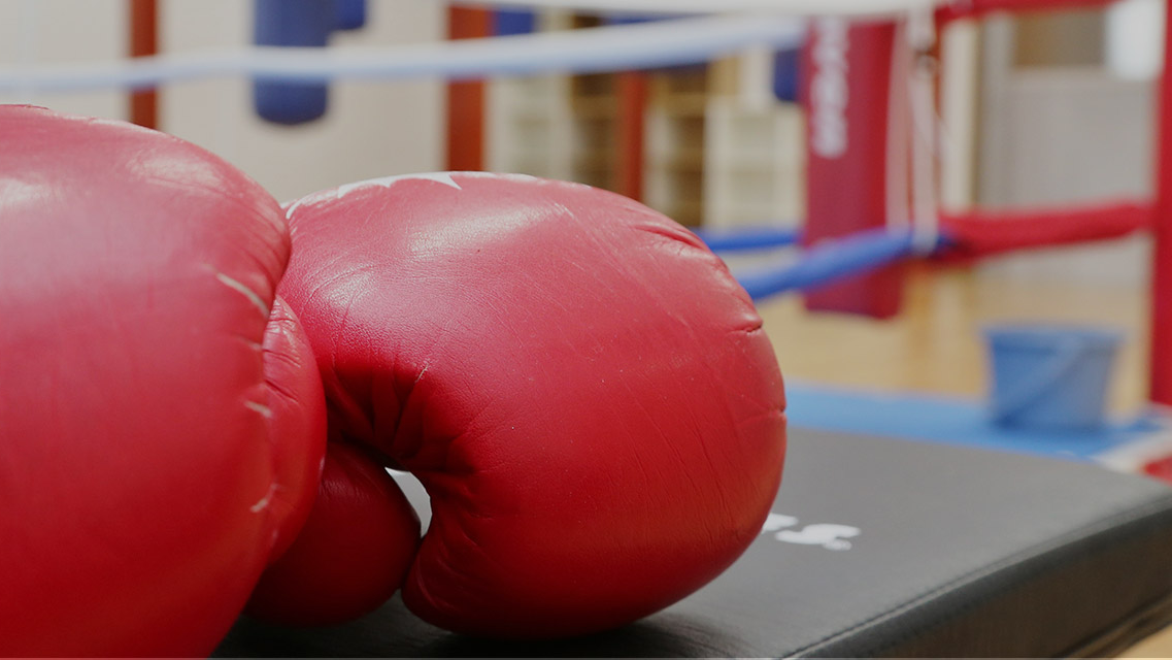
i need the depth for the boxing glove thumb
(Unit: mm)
736 millimeters.

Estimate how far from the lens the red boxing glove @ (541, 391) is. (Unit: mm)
730 millimeters.

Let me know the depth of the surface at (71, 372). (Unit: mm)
662 millimeters.

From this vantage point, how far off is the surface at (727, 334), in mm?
759 millimeters.

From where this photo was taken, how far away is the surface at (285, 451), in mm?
690 millimeters.

